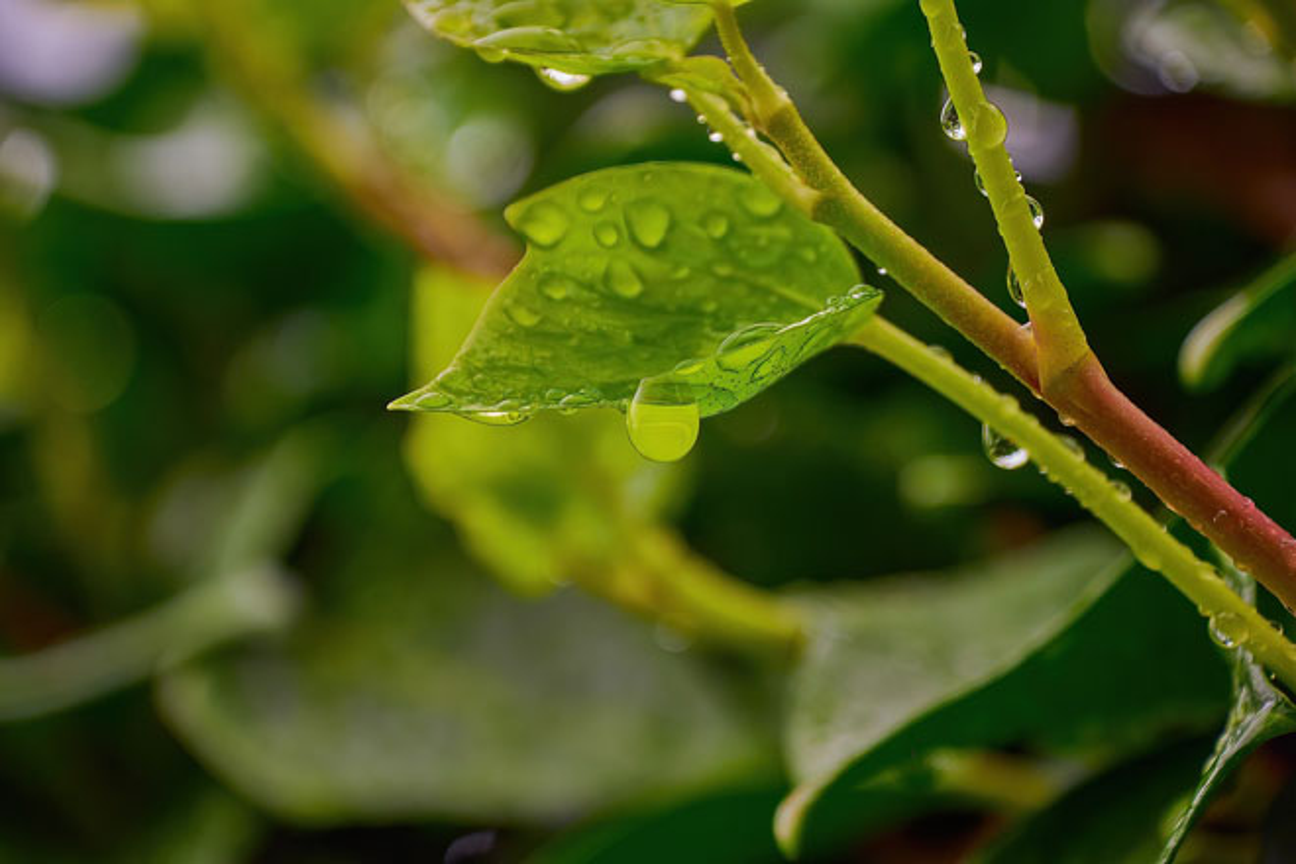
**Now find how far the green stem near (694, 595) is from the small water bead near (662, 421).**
Roughly 6.1 cm

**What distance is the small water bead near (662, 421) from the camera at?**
Roughly 10.2 cm

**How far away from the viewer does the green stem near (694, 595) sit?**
Roughly 16.1 cm

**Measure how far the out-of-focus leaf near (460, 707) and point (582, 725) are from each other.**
Roughly 1.2 cm

